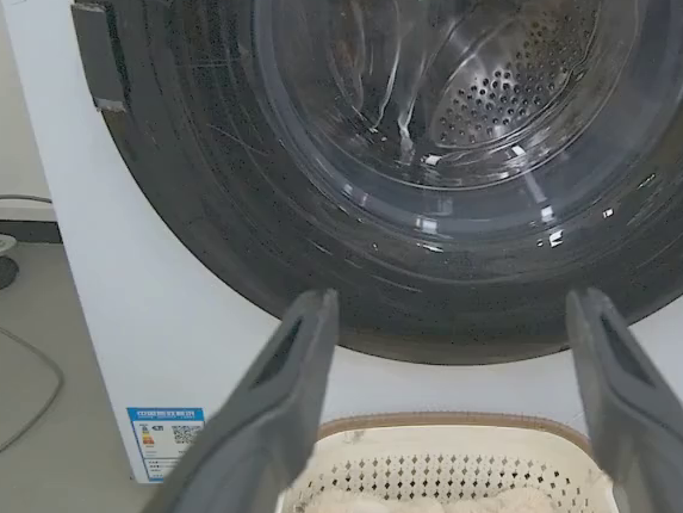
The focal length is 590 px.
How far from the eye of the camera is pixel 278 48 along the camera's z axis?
1.390 ft

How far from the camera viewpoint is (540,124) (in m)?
0.478

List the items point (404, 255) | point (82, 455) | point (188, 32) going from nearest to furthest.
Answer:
point (188, 32) < point (404, 255) < point (82, 455)

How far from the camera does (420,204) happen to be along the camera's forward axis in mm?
496

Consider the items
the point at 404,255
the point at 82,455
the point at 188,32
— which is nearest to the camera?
the point at 188,32

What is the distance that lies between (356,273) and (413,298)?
0.049 m

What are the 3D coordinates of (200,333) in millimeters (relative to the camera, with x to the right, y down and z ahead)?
(-116, 66, 530)

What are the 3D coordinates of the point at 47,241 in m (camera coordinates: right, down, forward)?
(-0.507, -0.024, 1.142)

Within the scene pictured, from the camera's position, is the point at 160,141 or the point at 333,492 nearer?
the point at 160,141

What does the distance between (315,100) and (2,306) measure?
2.444 ft

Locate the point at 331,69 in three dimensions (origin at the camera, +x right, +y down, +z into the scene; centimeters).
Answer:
(-0.6, -13.8, 44.8)

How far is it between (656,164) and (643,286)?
9.9 cm

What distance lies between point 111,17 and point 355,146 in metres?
0.189

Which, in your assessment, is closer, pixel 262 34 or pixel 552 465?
pixel 262 34

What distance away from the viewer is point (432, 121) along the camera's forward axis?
0.483m

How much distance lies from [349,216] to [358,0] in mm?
158

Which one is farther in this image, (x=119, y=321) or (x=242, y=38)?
(x=119, y=321)

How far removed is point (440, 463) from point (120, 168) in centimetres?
37.6

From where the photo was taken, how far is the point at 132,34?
37.0cm

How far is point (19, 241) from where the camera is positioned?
1.149m

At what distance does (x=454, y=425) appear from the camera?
1.790ft

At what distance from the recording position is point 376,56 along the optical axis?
0.453m

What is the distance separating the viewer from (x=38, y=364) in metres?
0.865
